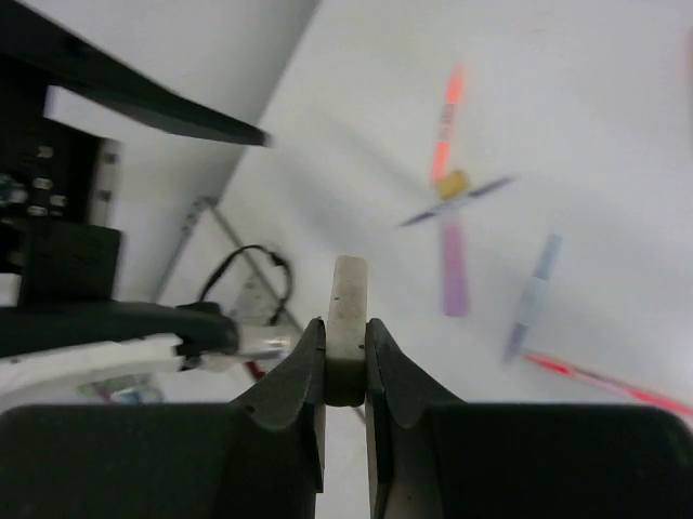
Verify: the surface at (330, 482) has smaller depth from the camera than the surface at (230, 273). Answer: Yes.
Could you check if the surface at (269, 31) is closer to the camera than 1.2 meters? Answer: Yes.
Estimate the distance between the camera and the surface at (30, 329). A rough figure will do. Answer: 0.16 meters.
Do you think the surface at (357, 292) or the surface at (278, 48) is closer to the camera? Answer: The surface at (357, 292).
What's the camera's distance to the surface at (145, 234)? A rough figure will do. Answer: 0.83 meters.
